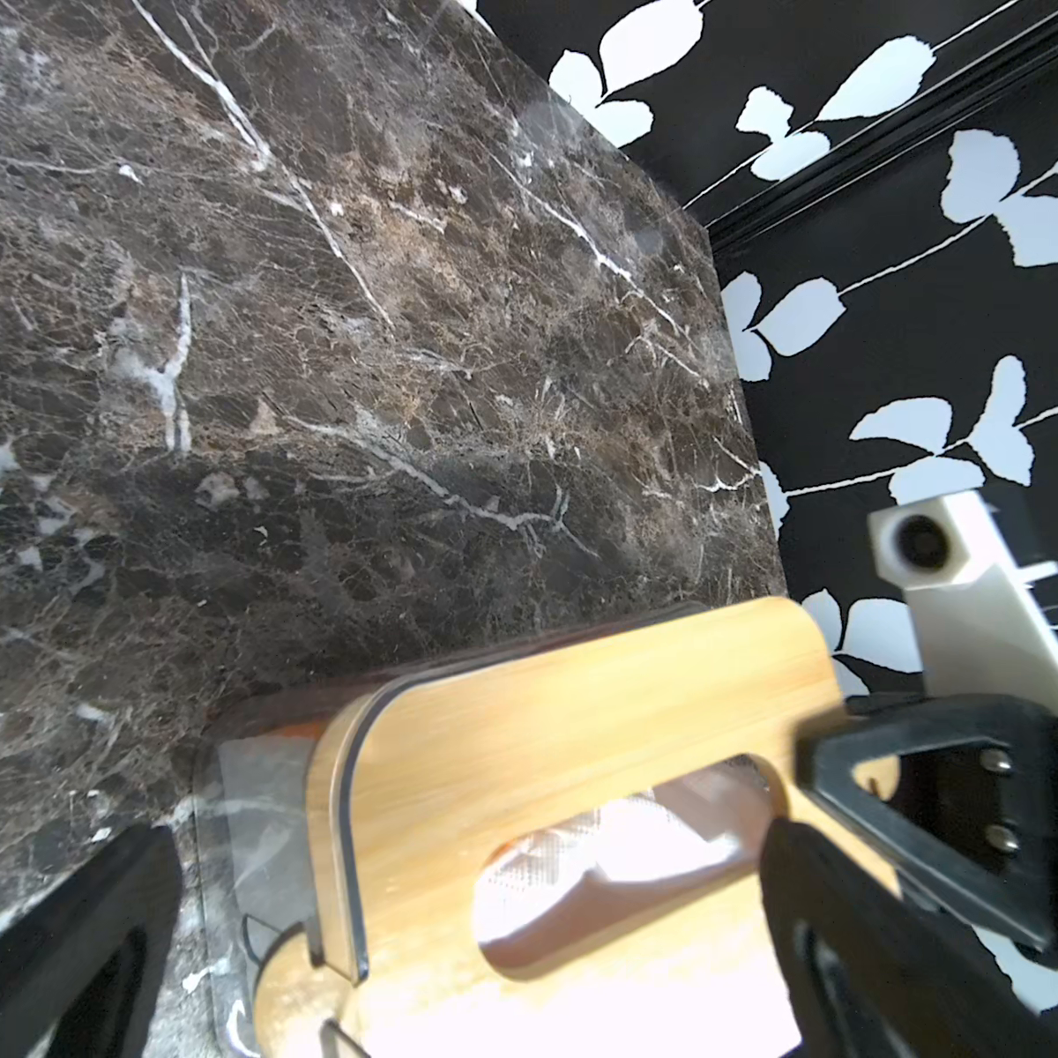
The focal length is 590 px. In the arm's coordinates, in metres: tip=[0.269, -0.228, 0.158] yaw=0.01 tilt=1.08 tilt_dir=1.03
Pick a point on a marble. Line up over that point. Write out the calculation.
Marble: pixel (188, 354)
Going straight down, the gripper lands at: (157, 812)
Error right in the image: about -0.018 m, after correcting for the viewing angle (in raw pixels, the point is right of the landing spot)
Error up in the image: about 0.153 m
Image right, in the arm's axes = (cos(yaw), sin(yaw)) = (cos(0.01), sin(0.01)) = (1.000, 0.010)
Image up, in the arm's axes = (-sin(yaw), cos(yaw)) = (-0.010, 1.000)
Move = error right * image right + error up * image up = -0.018 * (1.000, 0.010) + 0.153 * (-0.010, 1.000) = (-0.020, 0.153) m
Goal = tip + move = (0.269, -0.228) + (-0.020, 0.153) = (0.249, -0.075) m
Distance to move = sqrt((-0.020)^2 + 0.153^2) = 0.154 m
Lined up before the move (within 0.02 m)? 0.154 >= 0.02, so no
